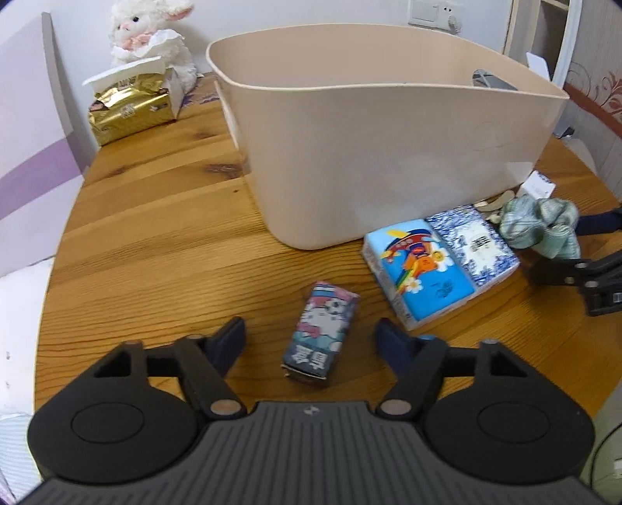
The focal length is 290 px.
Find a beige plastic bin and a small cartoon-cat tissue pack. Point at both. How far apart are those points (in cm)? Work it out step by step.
Beige plastic bin: pixel (389, 156), depth ≈ 13.5 cm
Small cartoon-cat tissue pack: pixel (320, 329), depth ≈ 14.1 cm
Offset across the image ≈ 9.3 cm
Depth offset = 14.1 − 13.5 = 0.6 cm
Total distance = √(offset across the image² + depth offset²) = √(9.3² + 0.6²) = 9.3 cm
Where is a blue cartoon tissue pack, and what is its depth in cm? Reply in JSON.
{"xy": [420, 269], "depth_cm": 16.3}
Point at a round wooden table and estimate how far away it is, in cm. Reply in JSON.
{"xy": [156, 234], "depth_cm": 21.5}
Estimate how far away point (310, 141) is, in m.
0.118
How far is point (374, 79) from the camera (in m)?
0.291
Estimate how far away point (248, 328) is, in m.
0.166
